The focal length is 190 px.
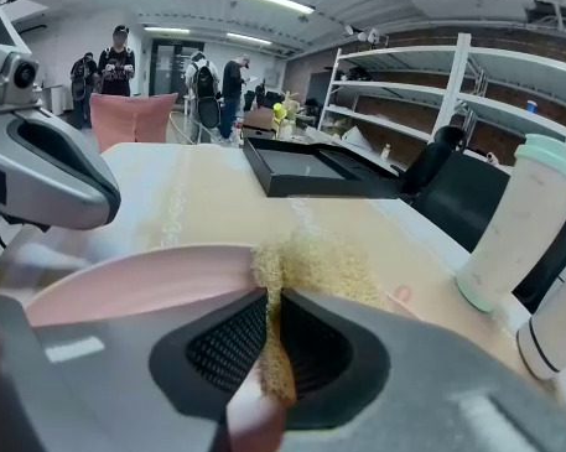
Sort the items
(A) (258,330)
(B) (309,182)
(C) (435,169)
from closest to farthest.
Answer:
(A) (258,330), (B) (309,182), (C) (435,169)

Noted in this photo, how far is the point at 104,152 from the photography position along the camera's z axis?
25.7 cm

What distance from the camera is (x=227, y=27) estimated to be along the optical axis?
115.40 inches

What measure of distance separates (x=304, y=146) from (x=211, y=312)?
0.465 m

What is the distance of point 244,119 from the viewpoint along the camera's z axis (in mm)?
928

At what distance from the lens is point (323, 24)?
238.5 centimetres

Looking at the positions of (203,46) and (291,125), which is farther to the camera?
(203,46)

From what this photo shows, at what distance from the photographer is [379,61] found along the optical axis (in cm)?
172.7

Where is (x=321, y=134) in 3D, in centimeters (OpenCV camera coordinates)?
(27.1, -62.6, 117.7)

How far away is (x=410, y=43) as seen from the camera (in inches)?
59.91

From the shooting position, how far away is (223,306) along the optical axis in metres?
0.086

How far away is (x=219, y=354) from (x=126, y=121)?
1477mm

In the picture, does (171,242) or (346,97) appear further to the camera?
(346,97)

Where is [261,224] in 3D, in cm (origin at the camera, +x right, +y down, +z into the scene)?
(-2.3, -0.1, 20.7)

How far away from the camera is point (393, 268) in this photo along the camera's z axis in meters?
0.193

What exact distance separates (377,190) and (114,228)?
0.395 metres

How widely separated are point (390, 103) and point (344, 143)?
3.029 ft

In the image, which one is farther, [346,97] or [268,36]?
[268,36]

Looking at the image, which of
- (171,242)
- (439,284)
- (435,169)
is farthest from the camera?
(435,169)

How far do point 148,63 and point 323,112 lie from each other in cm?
518.3

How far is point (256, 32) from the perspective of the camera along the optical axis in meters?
3.164

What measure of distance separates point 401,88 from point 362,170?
191.2 centimetres

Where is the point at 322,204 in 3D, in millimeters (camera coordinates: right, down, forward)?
(59, -31, 275)
